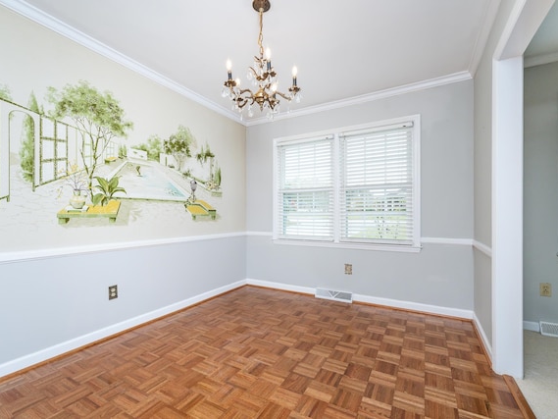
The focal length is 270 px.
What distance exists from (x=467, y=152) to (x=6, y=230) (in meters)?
4.03

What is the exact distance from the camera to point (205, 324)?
2.71m

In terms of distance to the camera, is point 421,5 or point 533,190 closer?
point 421,5

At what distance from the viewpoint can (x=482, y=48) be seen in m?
2.38

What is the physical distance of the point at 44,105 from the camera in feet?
6.49

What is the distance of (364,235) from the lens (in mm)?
3442

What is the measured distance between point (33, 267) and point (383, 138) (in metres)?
3.57

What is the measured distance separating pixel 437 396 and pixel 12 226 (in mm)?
2977

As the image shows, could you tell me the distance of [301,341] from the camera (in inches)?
93.8

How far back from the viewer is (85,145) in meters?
2.23

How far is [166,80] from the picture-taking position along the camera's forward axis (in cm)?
290

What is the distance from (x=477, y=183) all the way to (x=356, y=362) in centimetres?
202

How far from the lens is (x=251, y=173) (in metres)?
4.23

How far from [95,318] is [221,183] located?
2117mm

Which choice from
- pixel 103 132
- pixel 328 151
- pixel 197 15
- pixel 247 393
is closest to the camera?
pixel 247 393

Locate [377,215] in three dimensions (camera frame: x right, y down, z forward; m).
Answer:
(1.18, 0.07, 3.38)

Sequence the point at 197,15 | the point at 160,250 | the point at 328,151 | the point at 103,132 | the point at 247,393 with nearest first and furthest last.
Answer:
the point at 247,393 → the point at 197,15 → the point at 103,132 → the point at 160,250 → the point at 328,151

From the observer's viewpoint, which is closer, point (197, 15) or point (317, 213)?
point (197, 15)

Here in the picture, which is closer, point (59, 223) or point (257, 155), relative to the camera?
point (59, 223)

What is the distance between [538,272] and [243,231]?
131 inches

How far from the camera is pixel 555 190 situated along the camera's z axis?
2.57 meters

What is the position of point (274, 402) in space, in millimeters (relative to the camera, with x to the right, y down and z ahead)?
(-32, 1137, 1614)

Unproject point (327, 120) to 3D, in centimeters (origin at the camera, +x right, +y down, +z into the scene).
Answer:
(63, -118, 368)
